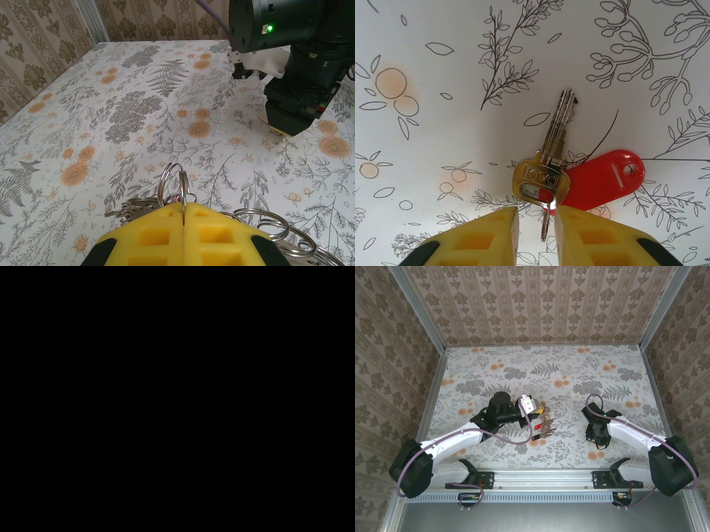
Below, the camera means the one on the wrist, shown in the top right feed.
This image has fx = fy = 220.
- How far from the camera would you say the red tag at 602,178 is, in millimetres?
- About 95 millimetres.
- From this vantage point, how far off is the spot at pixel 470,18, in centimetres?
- About 7.7 centimetres.
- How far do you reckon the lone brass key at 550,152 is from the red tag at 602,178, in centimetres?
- About 2.6 centimetres.
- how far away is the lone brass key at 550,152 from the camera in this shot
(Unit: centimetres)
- About 9.2 centimetres.
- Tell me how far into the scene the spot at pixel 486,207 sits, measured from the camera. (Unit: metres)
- About 0.103 metres.
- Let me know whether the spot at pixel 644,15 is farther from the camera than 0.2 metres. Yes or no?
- No.
